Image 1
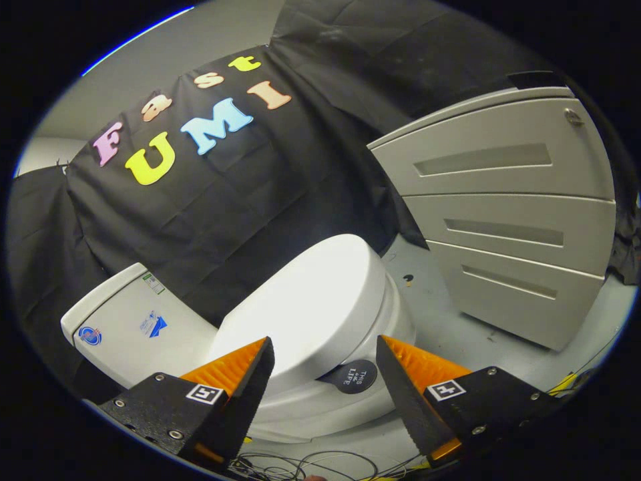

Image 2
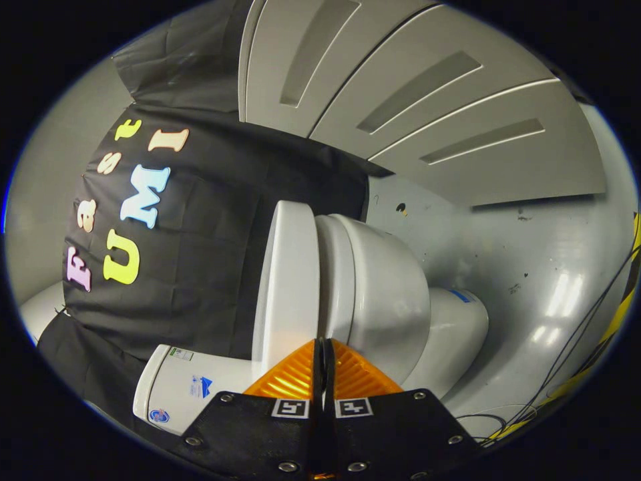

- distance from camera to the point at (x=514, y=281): 0.306m
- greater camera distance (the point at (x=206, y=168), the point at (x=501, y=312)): the point at (x=206, y=168)
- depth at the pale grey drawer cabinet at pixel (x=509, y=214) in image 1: 0.193m
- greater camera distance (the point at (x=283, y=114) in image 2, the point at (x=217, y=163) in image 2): the point at (x=217, y=163) in image 2
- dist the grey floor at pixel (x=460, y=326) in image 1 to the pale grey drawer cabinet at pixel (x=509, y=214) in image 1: 0.438m
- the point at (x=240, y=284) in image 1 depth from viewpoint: 1.006m
